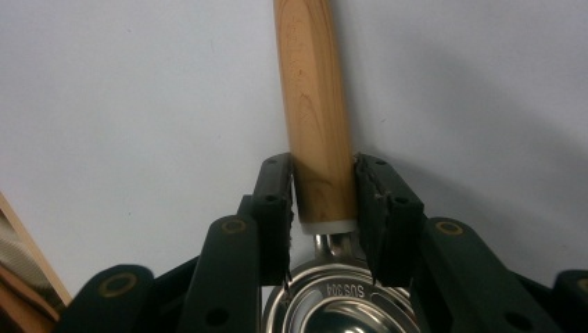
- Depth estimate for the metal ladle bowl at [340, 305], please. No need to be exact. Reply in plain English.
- Seen from the camera, the metal ladle bowl at [340, 305] lies at a depth of 0.09 meters.
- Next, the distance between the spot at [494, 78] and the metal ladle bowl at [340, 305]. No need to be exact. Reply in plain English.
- The spot at [494, 78] and the metal ladle bowl at [340, 305] are 0.09 meters apart.
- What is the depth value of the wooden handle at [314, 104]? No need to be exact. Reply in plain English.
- In this image, the depth of the wooden handle at [314, 104] is roughly 0.09 meters.
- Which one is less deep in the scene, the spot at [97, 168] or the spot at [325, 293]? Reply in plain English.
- Looking at the spot at [97, 168] and the spot at [325, 293], what sits nearer the lens is the spot at [325, 293].
